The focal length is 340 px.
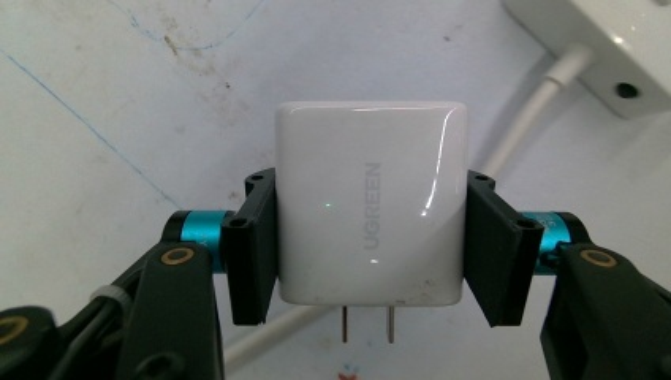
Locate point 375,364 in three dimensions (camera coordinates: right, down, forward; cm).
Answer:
(2.0, 8.6, 16.8)

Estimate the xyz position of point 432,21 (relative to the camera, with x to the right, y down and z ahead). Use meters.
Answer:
(0.045, -0.078, 0.158)

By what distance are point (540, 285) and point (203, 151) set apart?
6.86 inches

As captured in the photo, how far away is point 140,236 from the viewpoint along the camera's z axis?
16.8 centimetres

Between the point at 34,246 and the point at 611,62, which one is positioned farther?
the point at 34,246

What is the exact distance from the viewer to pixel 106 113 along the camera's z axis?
0.17 meters

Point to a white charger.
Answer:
(369, 209)

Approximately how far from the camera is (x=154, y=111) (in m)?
0.17

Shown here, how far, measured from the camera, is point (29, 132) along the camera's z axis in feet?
0.55

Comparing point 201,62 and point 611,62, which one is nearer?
point 611,62

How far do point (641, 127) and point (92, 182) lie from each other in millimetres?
263

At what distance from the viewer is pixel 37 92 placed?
166 millimetres

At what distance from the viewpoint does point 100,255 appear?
0.556 ft

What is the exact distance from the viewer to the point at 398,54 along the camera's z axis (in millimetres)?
159

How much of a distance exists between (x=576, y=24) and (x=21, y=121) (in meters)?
0.25

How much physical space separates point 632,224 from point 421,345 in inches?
4.53

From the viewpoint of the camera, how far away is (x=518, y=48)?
0.517 feet

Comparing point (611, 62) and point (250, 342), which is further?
point (250, 342)
